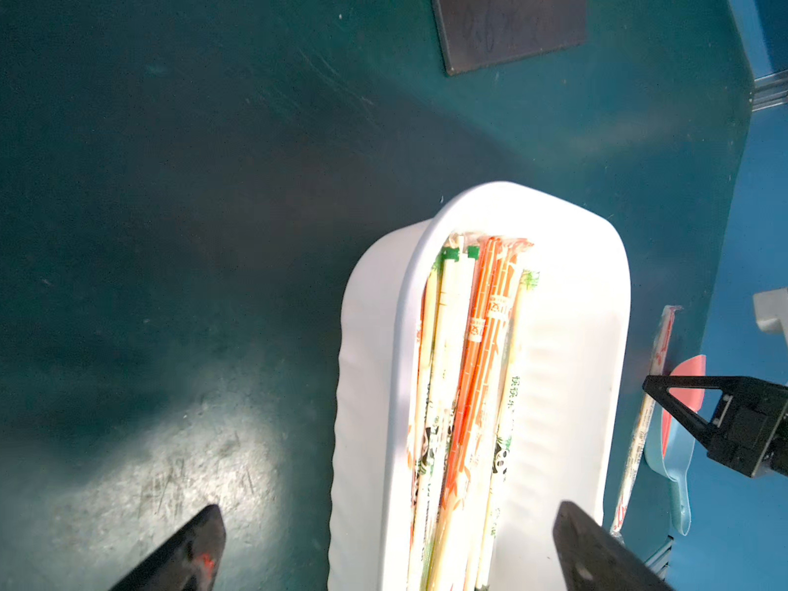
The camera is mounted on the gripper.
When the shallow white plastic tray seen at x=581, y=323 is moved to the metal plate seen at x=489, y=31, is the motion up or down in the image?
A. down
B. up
B.

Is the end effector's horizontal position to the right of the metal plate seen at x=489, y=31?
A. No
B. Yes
A.

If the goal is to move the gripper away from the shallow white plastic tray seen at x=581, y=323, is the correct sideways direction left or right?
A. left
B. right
A.

